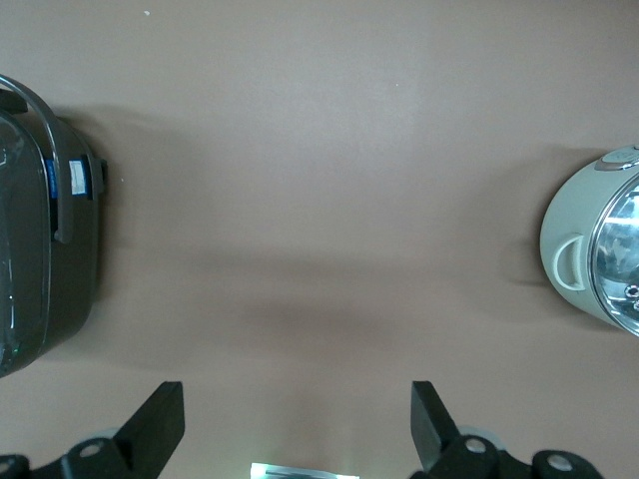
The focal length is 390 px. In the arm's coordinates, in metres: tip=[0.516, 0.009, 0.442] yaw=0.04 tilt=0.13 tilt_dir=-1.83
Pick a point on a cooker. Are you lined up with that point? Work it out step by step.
Cooker: at (40, 230)
Spot straight below the gripper: (326, 222)
Gap right in the picture ≈ -0.338 m
Gap up in the picture ≈ 0.023 m (as if seen from straight overhead; perspective puts the point's pixel below the landing spot)
Picture right, in the arm's axes = (cos(yaw), sin(yaw)) = (cos(0.04), sin(0.04)) = (0.999, 0.040)
Picture up, in the arm's axes = (-sin(yaw), cos(yaw)) = (-0.040, 0.999)
Move = gap right × picture right + gap up × picture up = -0.338 × (0.999, 0.040) + 0.023 × (-0.040, 0.999) = (-0.339, 0.009) m
New position = tip + move = (0.516, 0.009) + (-0.339, 0.009) = (0.177, 0.018) m
Length of the move = √((-0.339)² + 0.009²) = 0.339 m
Lined up (within 0.02 m)? 0.339 ≥ 0.02, so no
